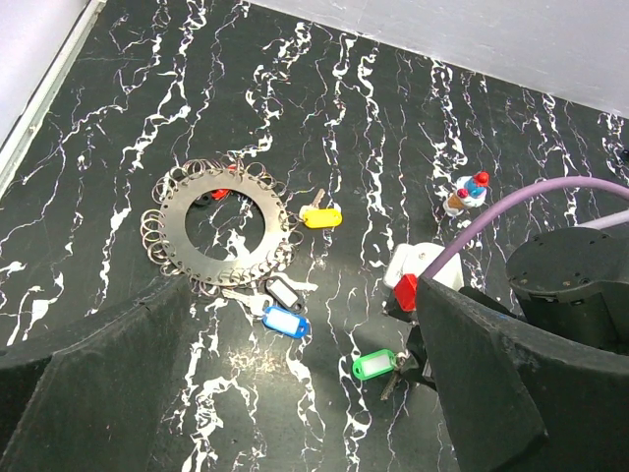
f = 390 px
Which direction in the image, down or up, should the yellow key at (315, 218) be moved toward the green key at (378, 363)? Answer: down
The gripper should back off from the yellow key at (315, 218); which way should it move sideways? Answer: left
From the camera's view, is the green key at (378, 363) positioned to the right of the gripper? Reply YES or NO. Answer: YES
